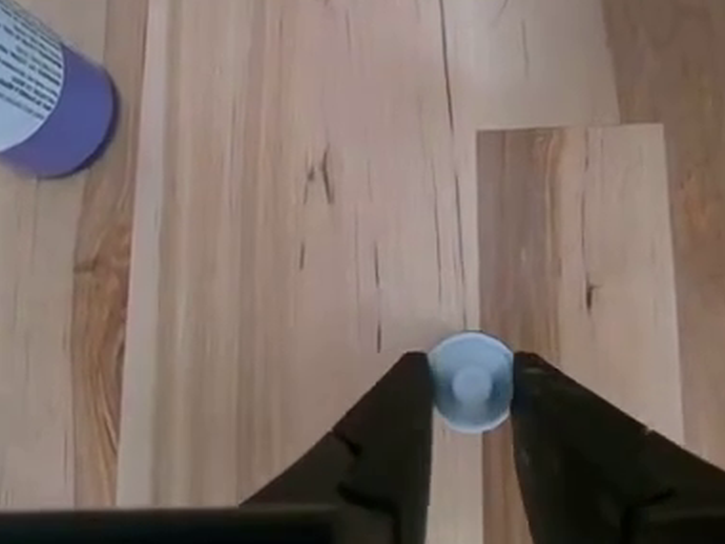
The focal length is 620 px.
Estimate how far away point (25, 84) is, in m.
0.130
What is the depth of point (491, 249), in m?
0.146
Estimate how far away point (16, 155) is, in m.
0.143
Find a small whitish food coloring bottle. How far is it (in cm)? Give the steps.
Position in the image: (468, 384)
Edges: (470, 333), (470, 432)
Size in pixels = 432 - 333 = 99 px
Actual size ~ 1.7 cm
Depth = focal length * actual size / size in pixels = 620 * 1.7 / 99 = 10.6 cm
